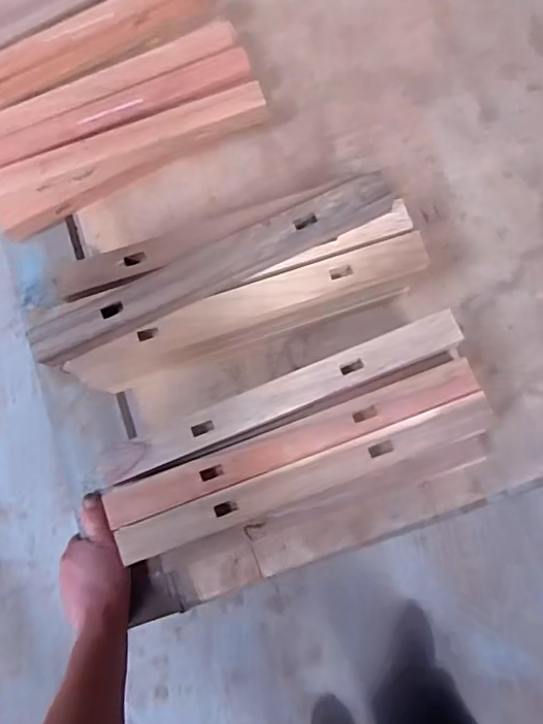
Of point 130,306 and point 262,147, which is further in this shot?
point 262,147

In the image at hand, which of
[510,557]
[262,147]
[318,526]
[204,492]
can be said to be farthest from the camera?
[510,557]

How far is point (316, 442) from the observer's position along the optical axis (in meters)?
0.485

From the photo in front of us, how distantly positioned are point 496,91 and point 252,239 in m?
0.369

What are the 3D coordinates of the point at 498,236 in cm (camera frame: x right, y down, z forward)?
(24.2, -13.4, 62.1)

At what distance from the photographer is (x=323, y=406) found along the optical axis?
49.0cm

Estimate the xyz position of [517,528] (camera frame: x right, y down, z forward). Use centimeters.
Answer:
(51.0, 34.6, 120.3)

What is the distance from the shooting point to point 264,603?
122.6cm

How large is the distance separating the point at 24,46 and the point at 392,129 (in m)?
0.397

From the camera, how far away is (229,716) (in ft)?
3.965

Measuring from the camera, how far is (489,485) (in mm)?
588

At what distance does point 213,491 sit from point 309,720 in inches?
37.15

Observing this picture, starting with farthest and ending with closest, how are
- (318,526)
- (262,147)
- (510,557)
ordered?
(510,557) > (262,147) > (318,526)

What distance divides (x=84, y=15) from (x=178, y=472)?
1.564 ft

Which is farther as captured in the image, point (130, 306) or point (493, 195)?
point (493, 195)

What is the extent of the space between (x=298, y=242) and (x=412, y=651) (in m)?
1.000

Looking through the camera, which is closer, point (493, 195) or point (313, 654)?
point (493, 195)

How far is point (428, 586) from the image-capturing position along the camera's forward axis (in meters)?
1.236

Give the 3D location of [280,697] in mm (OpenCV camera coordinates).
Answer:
(18, 694, 1198)

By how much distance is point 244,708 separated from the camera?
1.208 m

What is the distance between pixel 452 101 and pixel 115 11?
37.5 centimetres

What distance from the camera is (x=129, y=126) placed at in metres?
0.634

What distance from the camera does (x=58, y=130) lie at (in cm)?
62.4
